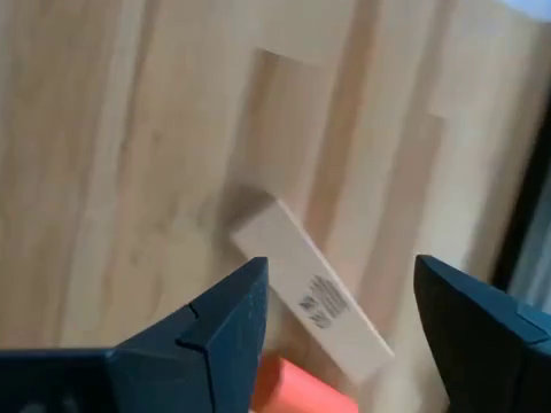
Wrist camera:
Please find the distance between the red block at x=301, y=388 and the gripper's fingertips. In cm, please. Tell me briefly. Looks like 11.6 centimetres.
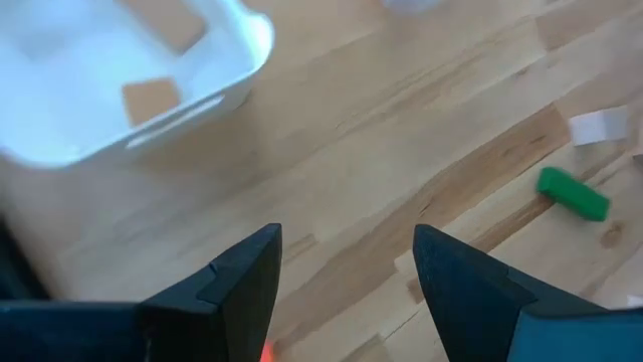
Please find the distance between the white tub at x=85, y=80 and the gripper's fingertips. In cm, please. Tell me briefly. Looks like 22.6 centimetres.
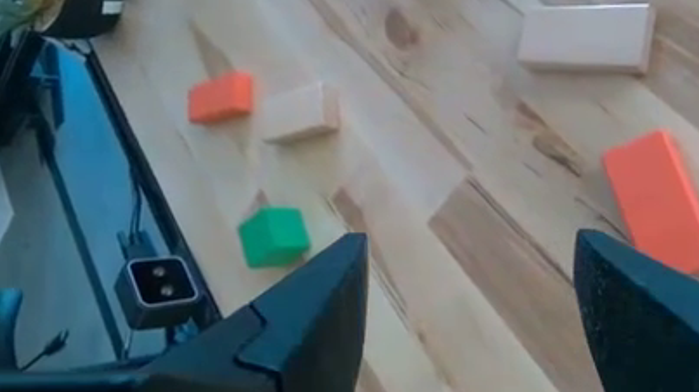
Please find the distance between the red-orange bar and the gripper's fingertips. In cm, please. Tell me briefly. Looks like 15.8 centimetres.
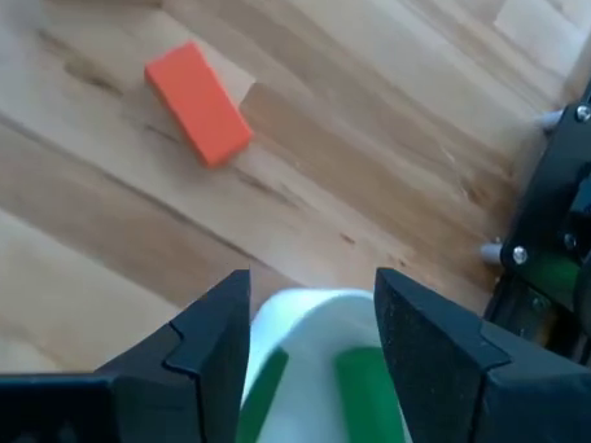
Please find the distance between the white tub at x=307, y=355 and the gripper's fingertips. In cm, please. Tell me briefly. Looks like 14.5 centimetres.
